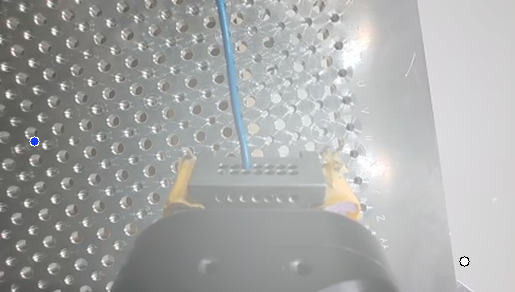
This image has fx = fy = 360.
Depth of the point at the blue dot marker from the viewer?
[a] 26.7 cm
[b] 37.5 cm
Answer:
a
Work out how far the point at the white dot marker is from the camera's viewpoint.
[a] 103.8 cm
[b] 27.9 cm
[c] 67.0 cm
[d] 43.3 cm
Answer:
b
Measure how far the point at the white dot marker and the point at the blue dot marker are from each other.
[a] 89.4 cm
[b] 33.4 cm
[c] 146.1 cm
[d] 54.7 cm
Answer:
b
